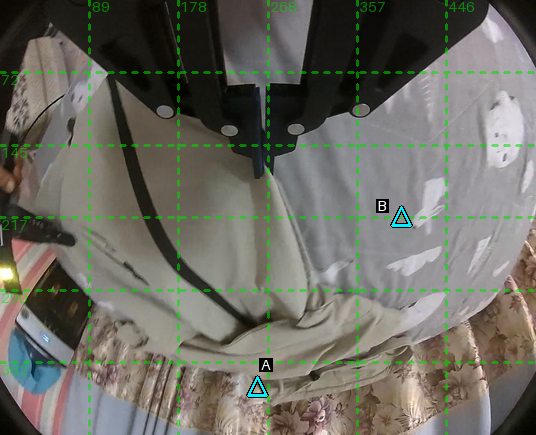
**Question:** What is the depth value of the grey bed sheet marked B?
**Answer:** Roughly 16.9 centimetres from the viewpoint.

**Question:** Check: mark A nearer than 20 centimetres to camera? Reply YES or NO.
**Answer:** NO

